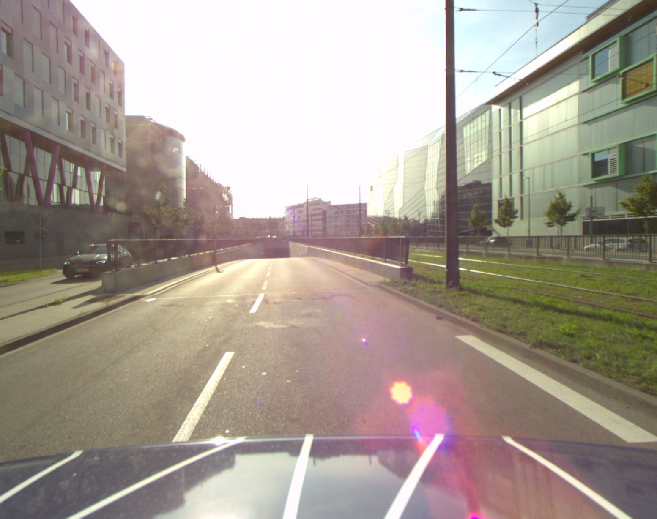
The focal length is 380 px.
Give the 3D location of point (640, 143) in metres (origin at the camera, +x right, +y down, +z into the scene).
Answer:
(30.17, -11.34, 38.57)

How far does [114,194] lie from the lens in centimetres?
6078

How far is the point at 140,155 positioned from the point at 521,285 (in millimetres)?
67981

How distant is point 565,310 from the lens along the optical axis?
7.76 m

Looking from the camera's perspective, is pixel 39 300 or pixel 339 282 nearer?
pixel 39 300

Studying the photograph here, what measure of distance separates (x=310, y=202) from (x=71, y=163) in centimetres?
3237

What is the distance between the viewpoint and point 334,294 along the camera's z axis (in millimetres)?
11649

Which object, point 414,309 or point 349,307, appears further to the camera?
point 349,307

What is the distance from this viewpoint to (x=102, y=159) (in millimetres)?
47088

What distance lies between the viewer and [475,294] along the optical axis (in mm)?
9969

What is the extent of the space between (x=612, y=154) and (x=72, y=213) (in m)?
59.9

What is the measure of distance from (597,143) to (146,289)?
49.1 metres

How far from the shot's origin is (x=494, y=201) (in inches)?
2535

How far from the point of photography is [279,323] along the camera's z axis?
785 cm

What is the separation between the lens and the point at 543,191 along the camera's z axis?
52.6 metres

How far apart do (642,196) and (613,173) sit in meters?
10.1

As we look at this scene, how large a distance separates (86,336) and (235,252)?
121 feet

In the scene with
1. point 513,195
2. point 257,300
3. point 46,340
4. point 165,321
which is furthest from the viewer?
point 513,195

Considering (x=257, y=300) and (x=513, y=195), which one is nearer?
(x=257, y=300)

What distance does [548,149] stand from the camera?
168 feet

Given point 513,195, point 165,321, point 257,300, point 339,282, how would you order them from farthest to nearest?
point 513,195, point 339,282, point 257,300, point 165,321

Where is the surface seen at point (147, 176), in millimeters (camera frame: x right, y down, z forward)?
(-32241, -14635, 65801)

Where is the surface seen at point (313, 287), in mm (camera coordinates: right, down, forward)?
(-557, 950, 13321)
